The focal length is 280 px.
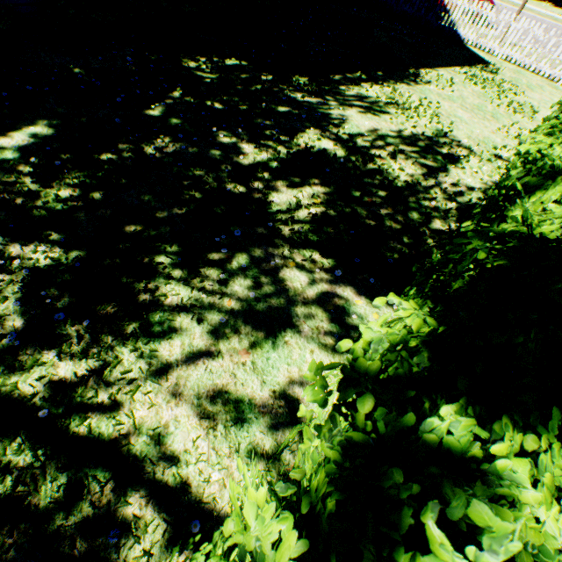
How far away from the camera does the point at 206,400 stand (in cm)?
297

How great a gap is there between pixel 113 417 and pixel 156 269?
5.92 ft

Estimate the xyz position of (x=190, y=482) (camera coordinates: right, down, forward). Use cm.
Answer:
(-84, 185, 258)

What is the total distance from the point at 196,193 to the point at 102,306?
233cm

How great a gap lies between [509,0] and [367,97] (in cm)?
2349

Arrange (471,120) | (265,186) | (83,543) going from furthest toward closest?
(471,120) > (265,186) > (83,543)

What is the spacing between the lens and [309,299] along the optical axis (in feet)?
12.6

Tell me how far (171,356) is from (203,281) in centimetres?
104

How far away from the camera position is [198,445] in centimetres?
275

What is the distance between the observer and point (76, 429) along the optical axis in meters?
2.67

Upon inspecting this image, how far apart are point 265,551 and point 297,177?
17.2 feet

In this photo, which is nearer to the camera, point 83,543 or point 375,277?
point 83,543

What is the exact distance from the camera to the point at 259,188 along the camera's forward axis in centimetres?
497

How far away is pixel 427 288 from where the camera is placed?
8.60ft

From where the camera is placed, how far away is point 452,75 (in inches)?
382

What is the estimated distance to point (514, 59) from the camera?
11312 mm

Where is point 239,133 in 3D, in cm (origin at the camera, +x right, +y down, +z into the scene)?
(-86, -307, 582)

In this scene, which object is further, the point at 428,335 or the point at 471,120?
the point at 471,120

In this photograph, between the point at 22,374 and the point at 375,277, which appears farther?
the point at 375,277

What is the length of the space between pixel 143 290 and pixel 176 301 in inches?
16.6

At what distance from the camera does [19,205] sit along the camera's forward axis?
3.99m

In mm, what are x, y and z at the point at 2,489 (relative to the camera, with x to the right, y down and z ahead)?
(-2351, 1758, 2369)

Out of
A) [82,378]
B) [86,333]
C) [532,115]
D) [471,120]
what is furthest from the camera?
[532,115]
